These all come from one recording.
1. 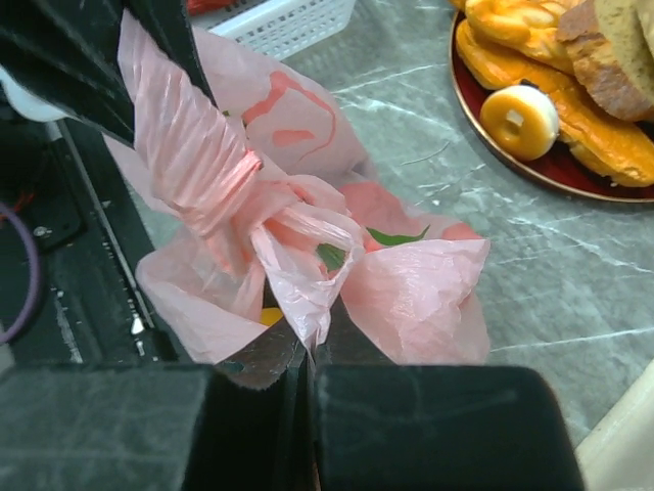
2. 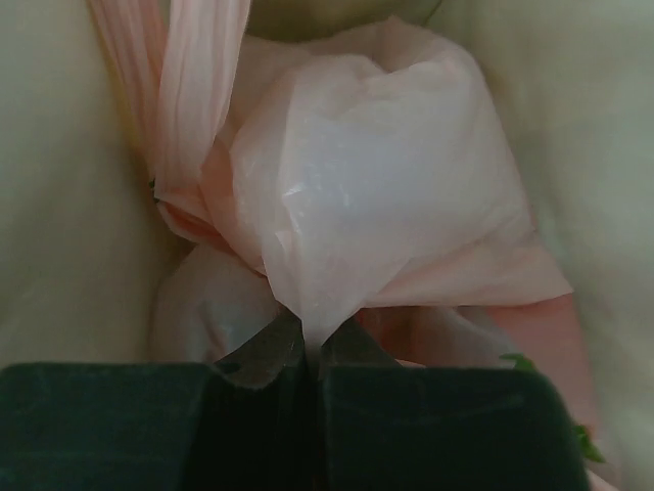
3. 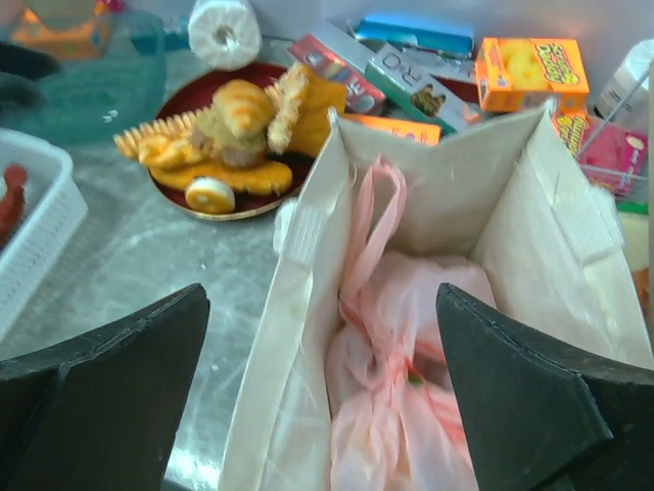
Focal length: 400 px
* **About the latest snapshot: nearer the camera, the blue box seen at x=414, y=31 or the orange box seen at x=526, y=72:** orange box
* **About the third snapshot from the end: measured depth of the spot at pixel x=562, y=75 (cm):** 36
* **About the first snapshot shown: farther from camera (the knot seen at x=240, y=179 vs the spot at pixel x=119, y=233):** spot at pixel x=119, y=233
